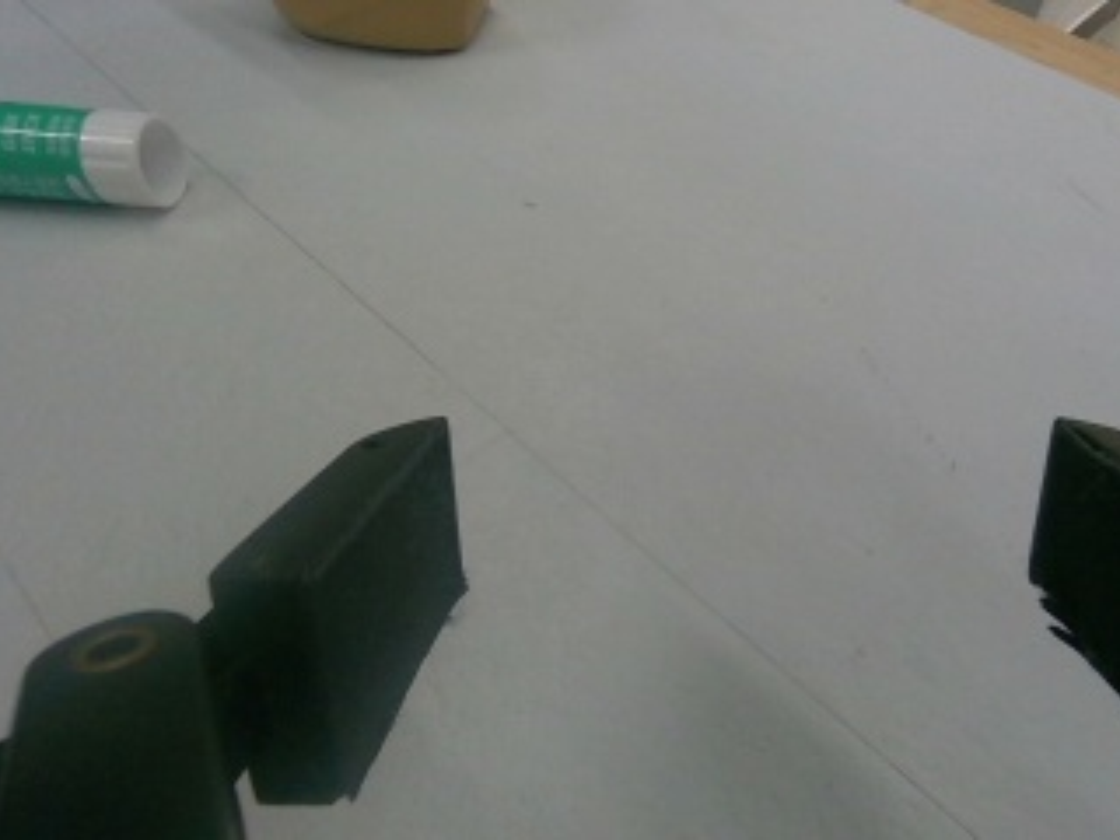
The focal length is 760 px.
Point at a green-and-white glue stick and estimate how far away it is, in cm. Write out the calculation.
Pixel: (57, 152)
Edges: (57, 197), (65, 106)
Size in pixels = √((65 − 57)² + (197 − 106)²) = 91 px
Physical size ≈ 2.4 cm
Depth = focal length × physical size / size in pixels = 760 × 2.4 / 91 = 20.0 cm
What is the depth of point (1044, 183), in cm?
27.4
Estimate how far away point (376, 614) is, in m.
0.076
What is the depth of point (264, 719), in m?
0.067
